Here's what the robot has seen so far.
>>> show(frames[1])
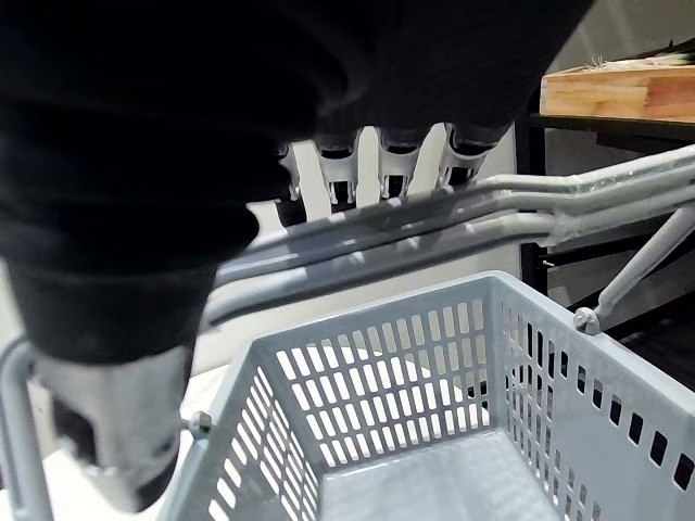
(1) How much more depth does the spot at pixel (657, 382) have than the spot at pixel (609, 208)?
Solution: 4.7cm
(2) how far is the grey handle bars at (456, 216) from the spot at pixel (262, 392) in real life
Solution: 26.5cm
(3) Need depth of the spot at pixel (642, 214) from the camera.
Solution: 9.7cm
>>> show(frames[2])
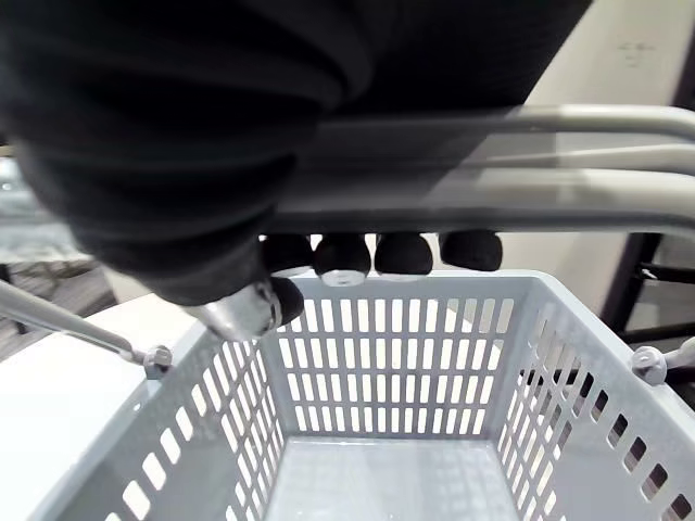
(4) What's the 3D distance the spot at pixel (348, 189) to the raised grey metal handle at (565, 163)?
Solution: 5.0cm
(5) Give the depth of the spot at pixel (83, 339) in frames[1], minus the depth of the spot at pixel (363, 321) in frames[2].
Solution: -22.3cm
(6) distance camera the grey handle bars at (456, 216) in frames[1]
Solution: 9.1cm
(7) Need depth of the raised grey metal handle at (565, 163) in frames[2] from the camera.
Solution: 7.4cm
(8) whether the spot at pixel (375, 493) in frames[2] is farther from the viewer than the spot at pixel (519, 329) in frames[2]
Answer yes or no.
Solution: yes
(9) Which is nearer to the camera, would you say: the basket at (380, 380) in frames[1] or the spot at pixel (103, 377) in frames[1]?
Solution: the spot at pixel (103, 377) in frames[1]
